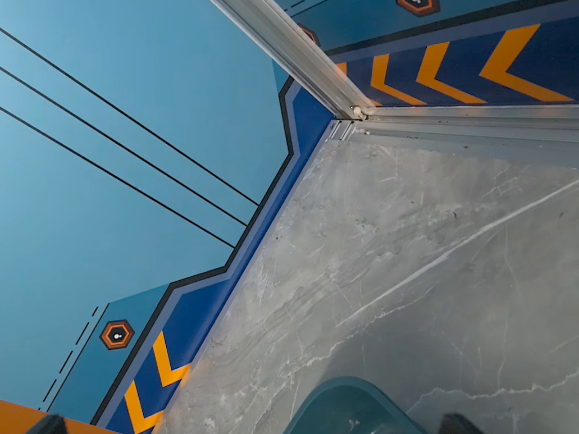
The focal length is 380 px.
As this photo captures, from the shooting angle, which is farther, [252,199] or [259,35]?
[252,199]

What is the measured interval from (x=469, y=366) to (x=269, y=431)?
208mm

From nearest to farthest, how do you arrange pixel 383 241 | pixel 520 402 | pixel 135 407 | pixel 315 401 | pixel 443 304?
pixel 520 402, pixel 315 401, pixel 443 304, pixel 383 241, pixel 135 407

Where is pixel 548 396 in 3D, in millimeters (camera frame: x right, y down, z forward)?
(151, 99, 241)

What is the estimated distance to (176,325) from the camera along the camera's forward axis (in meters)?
0.566

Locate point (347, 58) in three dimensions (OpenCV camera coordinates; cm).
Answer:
(7.3, -19.7, 51.4)

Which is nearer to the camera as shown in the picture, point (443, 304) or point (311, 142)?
point (443, 304)

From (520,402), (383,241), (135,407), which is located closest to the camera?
(520,402)

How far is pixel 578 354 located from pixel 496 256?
7.9cm

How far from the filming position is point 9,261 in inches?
17.37

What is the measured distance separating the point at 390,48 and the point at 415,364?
1.042 ft

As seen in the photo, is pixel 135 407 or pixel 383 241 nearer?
pixel 383 241

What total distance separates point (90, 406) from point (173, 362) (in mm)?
129

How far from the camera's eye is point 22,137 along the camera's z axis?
42.0 centimetres

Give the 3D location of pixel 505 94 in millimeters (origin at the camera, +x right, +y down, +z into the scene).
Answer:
(214, -116, 408)

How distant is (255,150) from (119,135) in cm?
19.5

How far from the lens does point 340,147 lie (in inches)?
20.70

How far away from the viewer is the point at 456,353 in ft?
0.949

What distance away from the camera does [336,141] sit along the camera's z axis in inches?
21.40

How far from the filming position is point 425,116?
479 millimetres

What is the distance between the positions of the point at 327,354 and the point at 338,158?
0.803ft

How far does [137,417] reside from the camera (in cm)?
56.8

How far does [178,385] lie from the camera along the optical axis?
23.21 inches
